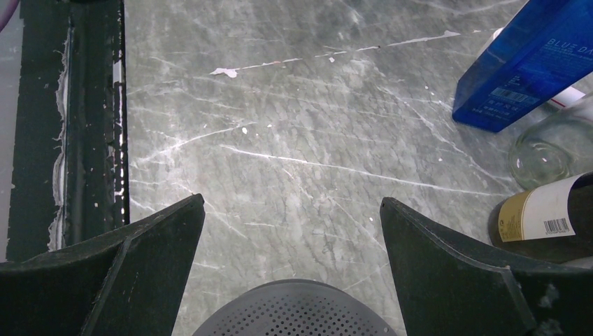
Q: After turning this image a quarter turn clockwise, is the grey perforated disc below or above the blue bottle at column 536, row 59?
A: above
Q: Counting items across the picture from one side, which side, left or right, should you count from for the grey perforated disc to be counted after the blue bottle at column 536, row 59?
A: right
